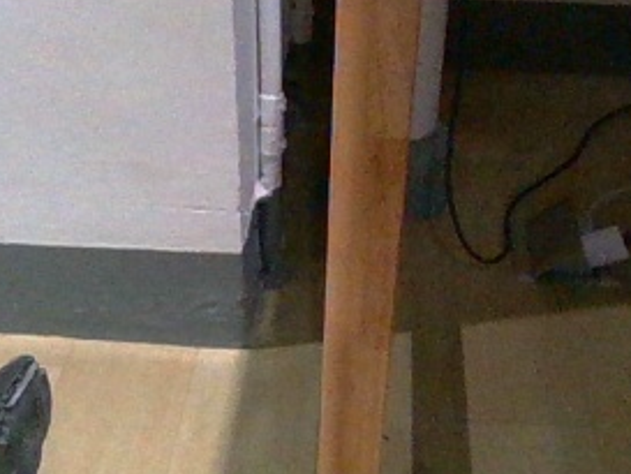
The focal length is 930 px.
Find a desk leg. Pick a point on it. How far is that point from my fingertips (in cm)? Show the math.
Where the fingertips would meet: at (412, 399), depth ≈ 10.2 cm
Desk leg: at (368, 100), depth ≈ 42.4 cm
Ahead = object depth − fingertip depth = 42.4 − 10.2 = 32.2 cm
Right of the fingertips ≈ 0.8 cm
Down from the fingertips ≈ -6.9 cm
Straight-line distance = √(ahead² + right² + down²) = √(32.2² + 0.8² + (-6.9)²) = 32.9 cm
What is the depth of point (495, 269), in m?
1.017
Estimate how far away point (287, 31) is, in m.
1.015
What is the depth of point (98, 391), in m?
0.839
